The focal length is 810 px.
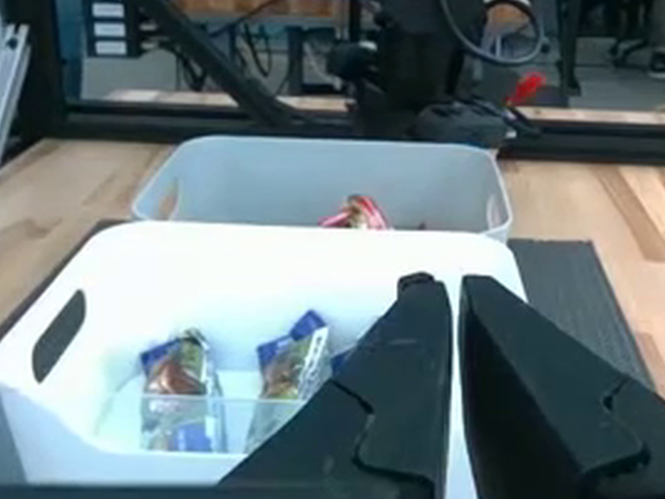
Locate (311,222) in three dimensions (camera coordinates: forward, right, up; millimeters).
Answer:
(535, -13, 19)

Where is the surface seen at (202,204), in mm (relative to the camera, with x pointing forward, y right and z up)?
(515, -80, 29)

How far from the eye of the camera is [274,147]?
1.692ft

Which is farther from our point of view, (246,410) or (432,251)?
(432,251)

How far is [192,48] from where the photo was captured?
0.73 meters

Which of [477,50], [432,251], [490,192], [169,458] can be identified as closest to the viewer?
[169,458]

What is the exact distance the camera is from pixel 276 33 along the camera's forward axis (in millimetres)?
1765

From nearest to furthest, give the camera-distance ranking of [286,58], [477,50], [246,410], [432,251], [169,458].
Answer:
[169,458], [246,410], [432,251], [477,50], [286,58]

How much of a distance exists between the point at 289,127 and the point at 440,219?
266mm

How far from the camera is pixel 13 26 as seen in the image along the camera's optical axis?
0.73m

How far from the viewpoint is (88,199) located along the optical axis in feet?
2.11

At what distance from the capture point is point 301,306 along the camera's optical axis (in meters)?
0.41

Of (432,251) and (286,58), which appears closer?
(432,251)

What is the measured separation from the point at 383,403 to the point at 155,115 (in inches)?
29.68

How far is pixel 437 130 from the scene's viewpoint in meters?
0.54

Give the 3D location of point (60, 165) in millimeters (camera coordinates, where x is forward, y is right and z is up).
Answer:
(713, -233, 74)

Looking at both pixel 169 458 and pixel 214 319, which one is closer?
pixel 169 458

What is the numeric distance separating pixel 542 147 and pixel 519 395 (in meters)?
0.69

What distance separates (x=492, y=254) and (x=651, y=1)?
4171 millimetres

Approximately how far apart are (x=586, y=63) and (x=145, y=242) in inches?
172.84

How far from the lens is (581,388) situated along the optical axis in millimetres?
73

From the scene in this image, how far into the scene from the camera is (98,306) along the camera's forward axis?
1.246 feet
